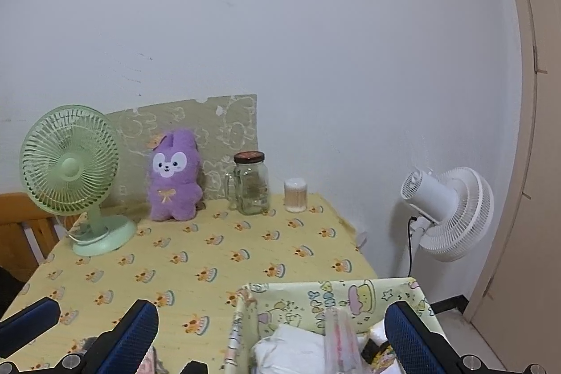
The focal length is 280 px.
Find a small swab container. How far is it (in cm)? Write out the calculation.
Location: (296, 195)
Opposite edges: (295, 178), (295, 212)
Apparent size = 212 - 178 = 34 px
True size: about 8.3 cm
Distance = focal length * true size / apparent size = 280 * 8.3 / 34 = 68.4 cm
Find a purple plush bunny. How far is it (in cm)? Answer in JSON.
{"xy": [175, 181], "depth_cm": 61.3}
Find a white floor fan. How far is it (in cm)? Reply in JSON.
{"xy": [447, 212], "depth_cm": 64.4}
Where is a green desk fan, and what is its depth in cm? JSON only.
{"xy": [70, 177], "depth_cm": 39.6}
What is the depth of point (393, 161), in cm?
77.0
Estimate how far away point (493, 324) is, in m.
0.944
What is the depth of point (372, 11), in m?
0.551
